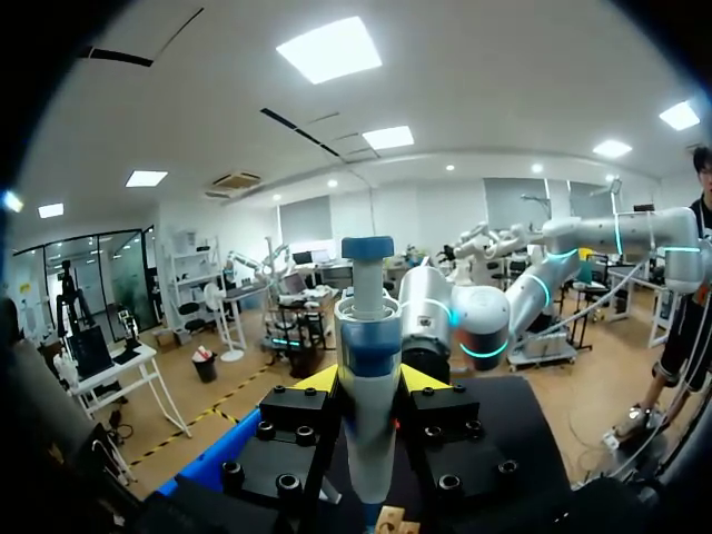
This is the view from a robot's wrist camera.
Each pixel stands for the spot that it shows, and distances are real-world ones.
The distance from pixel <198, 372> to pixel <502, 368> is 3033 mm.
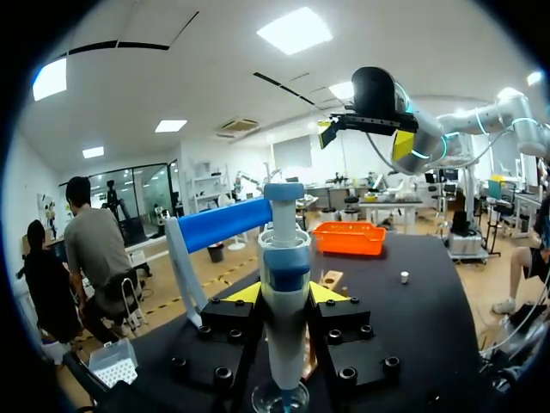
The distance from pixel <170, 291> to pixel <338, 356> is 2399 mm.
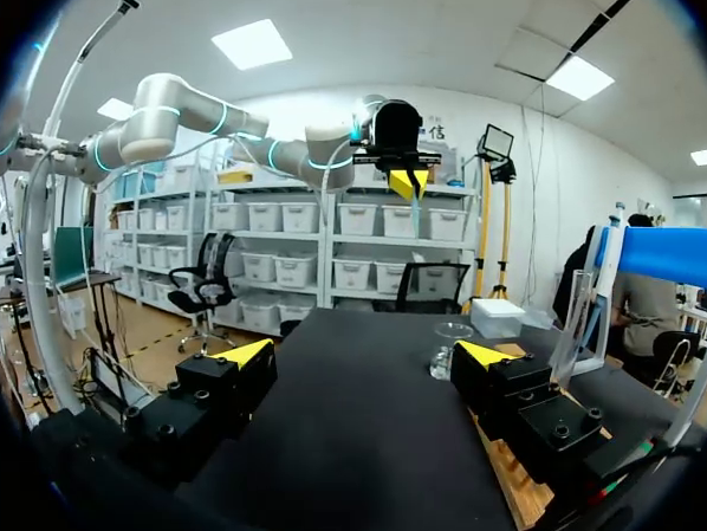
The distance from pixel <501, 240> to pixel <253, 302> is 2448 mm.
